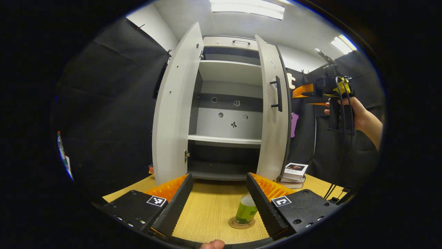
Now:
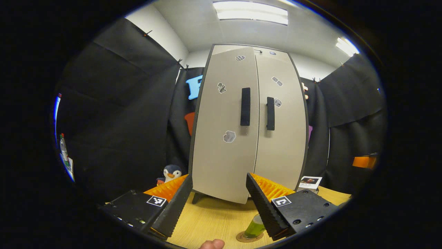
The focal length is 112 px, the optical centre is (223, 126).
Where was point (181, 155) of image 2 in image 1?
hidden
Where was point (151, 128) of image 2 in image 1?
[141, 116]
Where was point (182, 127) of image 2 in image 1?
hidden
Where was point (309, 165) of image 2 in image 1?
[295, 152]
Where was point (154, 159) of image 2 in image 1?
[144, 146]
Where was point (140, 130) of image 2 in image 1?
[130, 118]
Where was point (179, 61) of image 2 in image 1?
[168, 52]
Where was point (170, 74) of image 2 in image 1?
[159, 64]
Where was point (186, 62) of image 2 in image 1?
[175, 51]
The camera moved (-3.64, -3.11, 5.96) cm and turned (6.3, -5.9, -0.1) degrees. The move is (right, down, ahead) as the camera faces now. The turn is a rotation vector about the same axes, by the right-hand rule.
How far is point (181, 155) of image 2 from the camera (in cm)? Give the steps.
Same point in image 1: hidden, so can't triangulate
Depth by eye ≈ 103.9 cm
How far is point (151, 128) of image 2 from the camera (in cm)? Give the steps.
Same point in image 1: (141, 116)
Lens distortion: too large to triangulate
Depth by eye ≈ 81.4 cm
